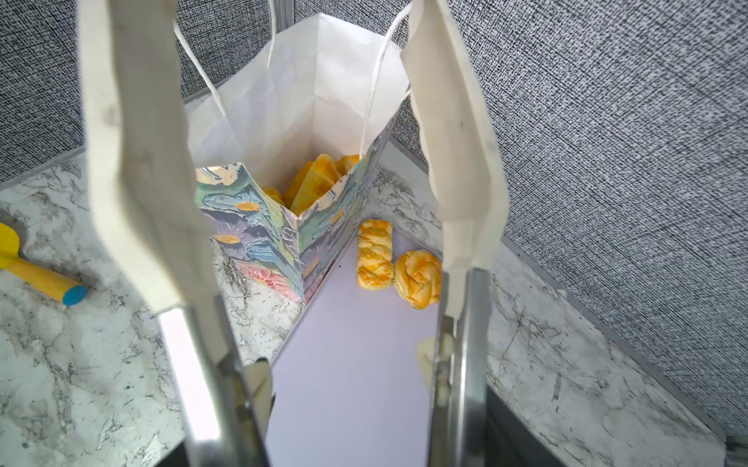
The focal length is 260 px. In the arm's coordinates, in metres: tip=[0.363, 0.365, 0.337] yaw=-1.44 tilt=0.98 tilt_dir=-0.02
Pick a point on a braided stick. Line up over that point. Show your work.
Braided stick: pixel (374, 255)
Spot straight below the gripper: (313, 374)
Error right in the image: about 0.079 m
Error up in the image: about 0.152 m
Image right, in the arm's axes = (cos(yaw), sin(yaw)) = (cos(-1.44), sin(-1.44)) = (0.130, -0.991)
Image up, in the arm's axes = (-sin(yaw), cos(yaw)) = (0.991, 0.130)
Move = error right * image right + error up * image up = 0.079 * (0.130, -0.991) + 0.152 * (0.991, 0.130) = (0.161, -0.059) m
Goal = tip + move = (0.363, 0.365) + (0.161, -0.059) = (0.524, 0.306) m
Distance to move = sqrt(0.161^2 + (-0.059)^2) = 0.171 m
Lined up to begin with (within 0.02 m)? 0.171 >= 0.02, so no
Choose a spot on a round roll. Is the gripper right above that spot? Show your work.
Round roll: pixel (417, 276)
Spot straight below the gripper: (313, 374)
Error right in the image: about 0.150 m
Error up in the image: about 0.127 m
Image right, in the arm's axes = (cos(yaw), sin(yaw)) = (cos(-1.44), sin(-1.44)) = (0.130, -0.991)
Image up, in the arm's axes = (-sin(yaw), cos(yaw)) = (0.991, 0.130)
Move = error right * image right + error up * image up = 0.150 * (0.130, -0.991) + 0.127 * (0.991, 0.130) = (0.145, -0.132) m
Goal = tip + move = (0.363, 0.365) + (0.145, -0.132) = (0.508, 0.233) m
Distance to move = sqrt(0.145^2 + (-0.132)^2) = 0.196 m
Lined up (within 0.02 m)? 0.196 >= 0.02, so no
